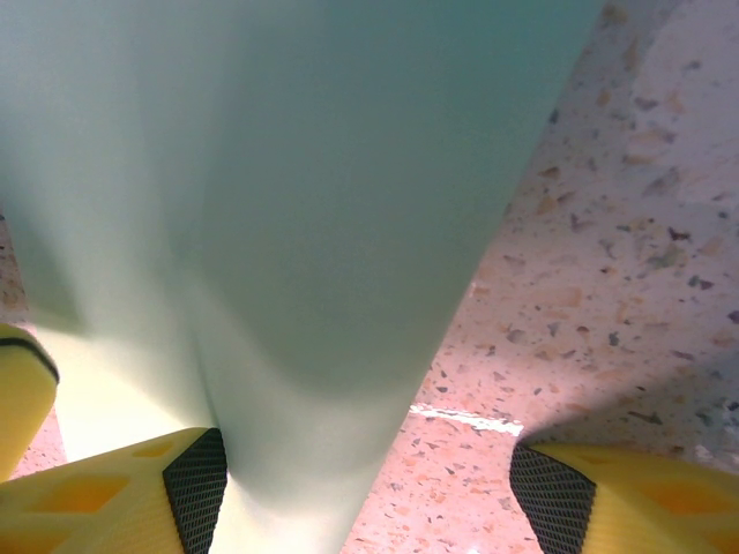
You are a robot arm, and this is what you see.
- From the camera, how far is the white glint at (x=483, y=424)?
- 86 millimetres
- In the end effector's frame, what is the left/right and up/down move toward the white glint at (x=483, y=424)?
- 20 millimetres right, 10 millimetres up
